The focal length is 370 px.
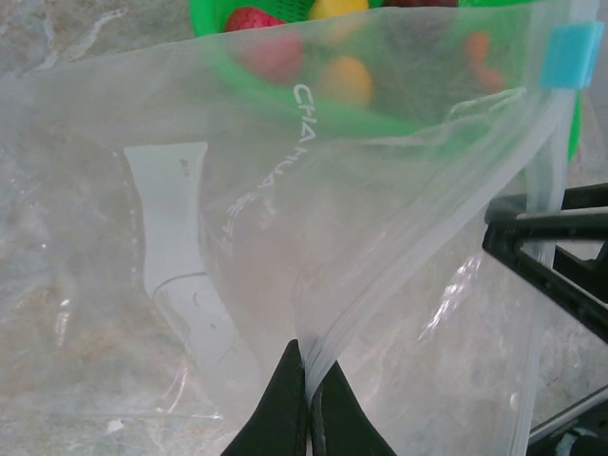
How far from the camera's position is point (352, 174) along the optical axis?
0.373m

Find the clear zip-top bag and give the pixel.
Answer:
(237, 218)

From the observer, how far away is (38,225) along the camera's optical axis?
11.19 inches

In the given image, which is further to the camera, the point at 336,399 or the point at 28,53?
the point at 28,53

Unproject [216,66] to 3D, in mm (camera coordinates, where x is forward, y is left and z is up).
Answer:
(337, 79, 149)

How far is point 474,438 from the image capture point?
0.388 meters

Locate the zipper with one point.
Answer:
[427,247]

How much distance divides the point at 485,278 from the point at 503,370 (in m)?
0.103

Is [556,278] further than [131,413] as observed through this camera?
No

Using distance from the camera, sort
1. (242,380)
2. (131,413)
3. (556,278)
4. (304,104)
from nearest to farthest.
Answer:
(556,278) → (131,413) → (242,380) → (304,104)

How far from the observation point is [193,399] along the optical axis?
11.93 inches

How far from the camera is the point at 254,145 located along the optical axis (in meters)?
0.353

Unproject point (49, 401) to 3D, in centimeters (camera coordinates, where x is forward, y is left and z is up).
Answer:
(27.0, 18.6, -12.6)

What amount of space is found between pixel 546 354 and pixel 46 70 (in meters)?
0.589

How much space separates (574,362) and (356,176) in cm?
36.2

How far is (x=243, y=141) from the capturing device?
35.1 centimetres

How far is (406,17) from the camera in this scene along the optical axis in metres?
0.336

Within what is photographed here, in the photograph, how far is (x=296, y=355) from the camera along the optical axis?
0.081m

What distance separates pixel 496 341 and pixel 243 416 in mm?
289
